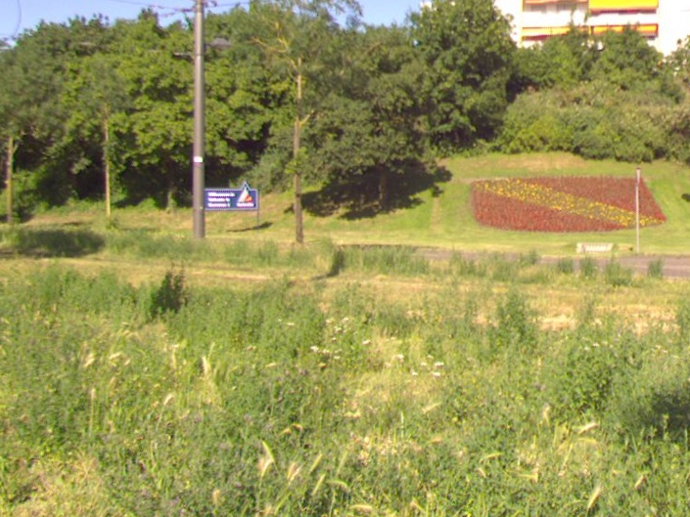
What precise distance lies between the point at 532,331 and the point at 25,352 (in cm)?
402

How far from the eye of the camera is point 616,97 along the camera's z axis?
52.9m

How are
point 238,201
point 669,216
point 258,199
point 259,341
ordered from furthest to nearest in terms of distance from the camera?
point 258,199
point 238,201
point 669,216
point 259,341

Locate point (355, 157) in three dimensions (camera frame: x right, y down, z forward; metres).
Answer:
(0.53, -4.33, 43.48)

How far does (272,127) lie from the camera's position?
57.0 m

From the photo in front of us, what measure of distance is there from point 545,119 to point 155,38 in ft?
74.7

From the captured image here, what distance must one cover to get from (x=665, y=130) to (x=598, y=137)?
145 inches

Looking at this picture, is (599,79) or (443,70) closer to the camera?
(443,70)

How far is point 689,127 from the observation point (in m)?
50.8

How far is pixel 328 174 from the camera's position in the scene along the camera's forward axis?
54.2m

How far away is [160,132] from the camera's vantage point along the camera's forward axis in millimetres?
53398

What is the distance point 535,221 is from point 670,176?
10.8 metres

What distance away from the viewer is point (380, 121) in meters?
44.8

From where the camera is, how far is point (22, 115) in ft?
130

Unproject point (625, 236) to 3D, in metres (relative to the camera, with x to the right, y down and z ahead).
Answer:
(11.92, -0.86, 40.44)

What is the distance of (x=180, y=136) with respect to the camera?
175 ft

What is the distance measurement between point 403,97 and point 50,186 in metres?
39.8

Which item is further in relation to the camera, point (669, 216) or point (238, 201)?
point (238, 201)

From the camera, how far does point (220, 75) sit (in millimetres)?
56403

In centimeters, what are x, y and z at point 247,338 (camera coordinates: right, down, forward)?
(-76, 62, 826)

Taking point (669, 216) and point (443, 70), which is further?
point (443, 70)

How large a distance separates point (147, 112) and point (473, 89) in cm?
1741

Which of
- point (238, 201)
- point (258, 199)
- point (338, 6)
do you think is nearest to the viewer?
point (338, 6)
